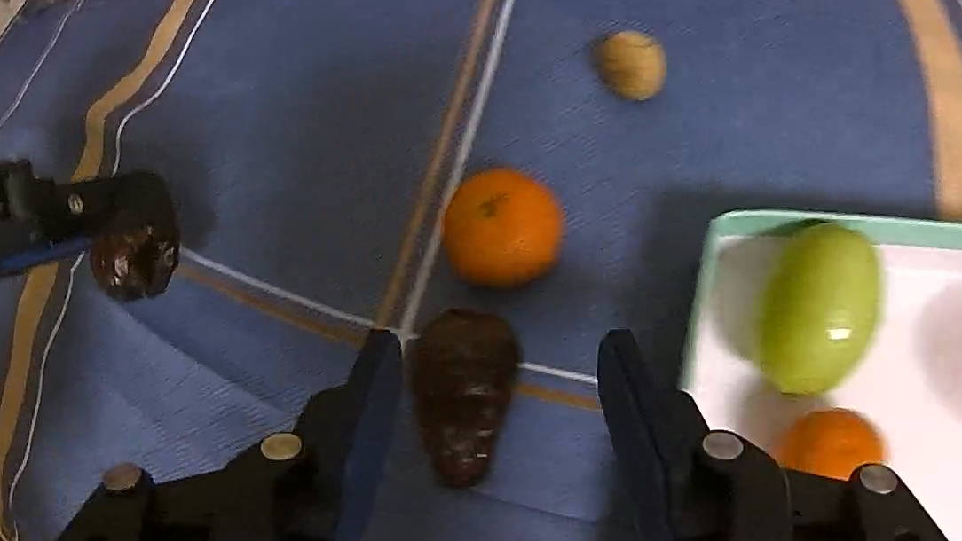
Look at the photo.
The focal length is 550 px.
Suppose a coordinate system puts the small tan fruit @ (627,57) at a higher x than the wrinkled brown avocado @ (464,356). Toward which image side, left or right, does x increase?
right
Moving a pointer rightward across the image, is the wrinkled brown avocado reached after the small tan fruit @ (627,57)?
no
